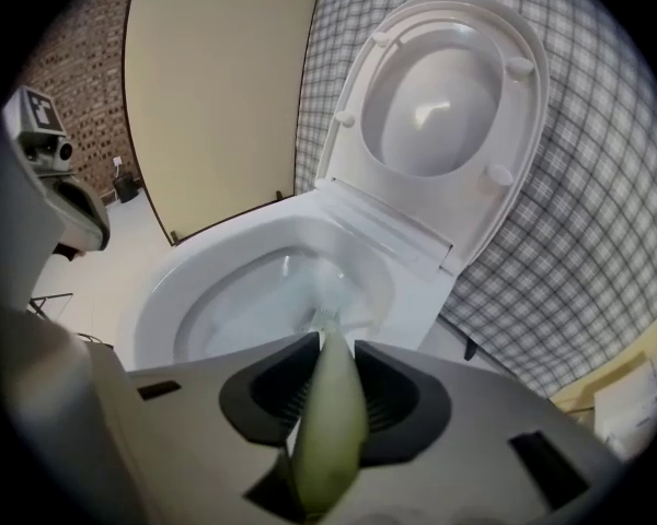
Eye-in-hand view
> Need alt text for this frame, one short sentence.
Wrist-camera view of a gripper in front of a white toilet with its seat raised, next to a grey and white checked surface.
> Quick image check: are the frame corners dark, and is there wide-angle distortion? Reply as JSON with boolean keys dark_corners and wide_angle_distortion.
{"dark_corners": true, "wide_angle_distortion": true}
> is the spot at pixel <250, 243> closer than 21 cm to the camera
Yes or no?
No
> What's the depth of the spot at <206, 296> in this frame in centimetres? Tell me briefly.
28.0 cm or so.
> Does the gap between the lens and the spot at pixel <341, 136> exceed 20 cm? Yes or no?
Yes
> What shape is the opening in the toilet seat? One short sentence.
The opening in the seat is oval.
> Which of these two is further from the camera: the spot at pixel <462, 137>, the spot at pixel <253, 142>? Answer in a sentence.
The spot at pixel <253, 142> is farther.
